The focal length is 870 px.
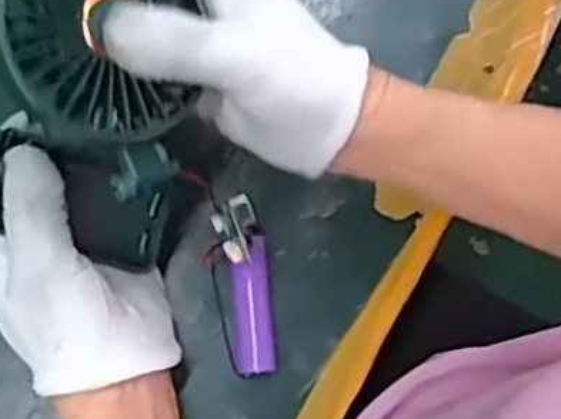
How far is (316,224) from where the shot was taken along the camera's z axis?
443mm

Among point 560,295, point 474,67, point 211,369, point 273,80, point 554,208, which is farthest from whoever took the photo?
point 560,295

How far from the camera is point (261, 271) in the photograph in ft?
1.38

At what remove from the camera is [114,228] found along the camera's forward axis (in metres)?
0.40

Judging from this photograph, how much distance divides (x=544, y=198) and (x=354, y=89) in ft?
0.32

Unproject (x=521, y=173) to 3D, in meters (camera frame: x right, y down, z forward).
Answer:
(0.102, -0.015, 0.377)

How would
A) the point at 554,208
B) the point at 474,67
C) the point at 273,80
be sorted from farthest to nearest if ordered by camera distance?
the point at 474,67 → the point at 554,208 → the point at 273,80

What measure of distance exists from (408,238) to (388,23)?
0.12 metres

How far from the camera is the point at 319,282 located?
1.432 ft

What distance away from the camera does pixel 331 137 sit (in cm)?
35.9

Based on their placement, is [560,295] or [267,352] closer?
[267,352]

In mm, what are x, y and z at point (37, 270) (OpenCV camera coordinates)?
(-98, 25, 348)

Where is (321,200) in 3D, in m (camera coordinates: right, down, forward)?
(0.021, -0.005, 0.447)

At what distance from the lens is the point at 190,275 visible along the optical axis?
1.412ft

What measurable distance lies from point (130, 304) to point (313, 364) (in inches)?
4.08

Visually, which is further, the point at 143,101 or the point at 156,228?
the point at 156,228

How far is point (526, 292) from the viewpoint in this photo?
0.59 metres

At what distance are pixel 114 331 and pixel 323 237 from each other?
0.428ft

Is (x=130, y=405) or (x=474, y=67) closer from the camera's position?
(x=130, y=405)

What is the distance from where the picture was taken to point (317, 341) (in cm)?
43.2

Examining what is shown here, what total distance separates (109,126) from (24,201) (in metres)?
0.05

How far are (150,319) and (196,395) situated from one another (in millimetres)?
62

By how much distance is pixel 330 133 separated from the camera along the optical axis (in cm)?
35.6
